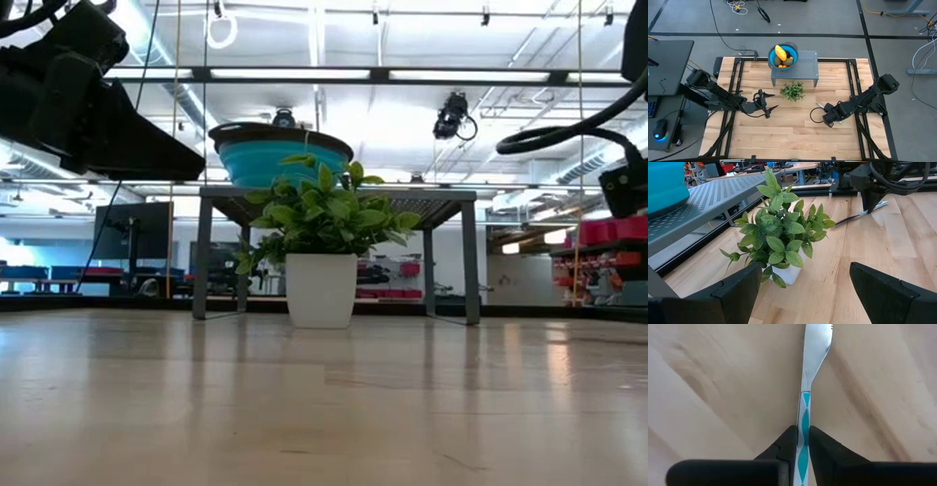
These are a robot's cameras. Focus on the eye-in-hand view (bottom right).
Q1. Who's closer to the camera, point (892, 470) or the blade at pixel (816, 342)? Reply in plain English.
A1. Between point (892, 470) and the blade at pixel (816, 342), the one more in the foreground is point (892, 470).

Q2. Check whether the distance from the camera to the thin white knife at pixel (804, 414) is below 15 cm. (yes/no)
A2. Yes

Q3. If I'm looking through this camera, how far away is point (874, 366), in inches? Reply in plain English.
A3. From the viewpoint of this photo, point (874, 366) is 4.2 in away.

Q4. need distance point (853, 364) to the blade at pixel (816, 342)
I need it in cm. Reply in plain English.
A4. The distance separating point (853, 364) and the blade at pixel (816, 342) is roughly 3.3 cm.

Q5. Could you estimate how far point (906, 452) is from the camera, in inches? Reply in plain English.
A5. The estimated depth of point (906, 452) from the camera is 5.0 in.

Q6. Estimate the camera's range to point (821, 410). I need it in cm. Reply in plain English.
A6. The distance between the lens and point (821, 410) is 11.2 cm.

